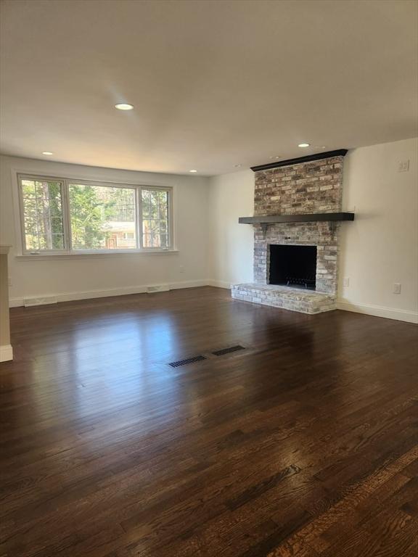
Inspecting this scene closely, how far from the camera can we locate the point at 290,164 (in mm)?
6152

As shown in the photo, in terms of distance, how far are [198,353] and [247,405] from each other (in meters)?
1.17

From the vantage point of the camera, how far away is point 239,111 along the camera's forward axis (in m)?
3.55

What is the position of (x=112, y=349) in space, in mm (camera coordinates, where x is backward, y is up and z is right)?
(-3811, -764, -1039)

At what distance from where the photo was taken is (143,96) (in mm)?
3150

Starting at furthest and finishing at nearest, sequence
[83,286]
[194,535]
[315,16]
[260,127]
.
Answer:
[83,286], [260,127], [315,16], [194,535]

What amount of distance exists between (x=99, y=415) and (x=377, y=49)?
3.13 m

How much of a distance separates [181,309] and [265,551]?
4448mm

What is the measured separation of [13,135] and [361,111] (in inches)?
161

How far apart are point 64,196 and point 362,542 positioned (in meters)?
6.35

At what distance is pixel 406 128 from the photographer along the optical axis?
4.20 metres

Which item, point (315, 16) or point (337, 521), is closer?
point (337, 521)

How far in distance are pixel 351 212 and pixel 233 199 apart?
2.73m

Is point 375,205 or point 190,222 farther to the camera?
point 190,222

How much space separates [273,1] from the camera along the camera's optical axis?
1869 millimetres

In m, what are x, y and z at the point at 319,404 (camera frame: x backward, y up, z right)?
(-2.57, -0.92, 0.81)

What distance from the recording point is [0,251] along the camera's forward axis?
331 cm

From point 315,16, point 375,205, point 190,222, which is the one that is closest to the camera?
point 315,16

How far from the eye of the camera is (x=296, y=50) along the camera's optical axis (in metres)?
2.38

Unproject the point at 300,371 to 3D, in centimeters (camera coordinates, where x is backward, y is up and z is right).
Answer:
(-317, -84, 82)

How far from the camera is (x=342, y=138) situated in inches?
184

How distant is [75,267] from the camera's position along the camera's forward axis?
21.3 feet

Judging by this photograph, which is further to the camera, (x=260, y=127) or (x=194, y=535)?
(x=260, y=127)
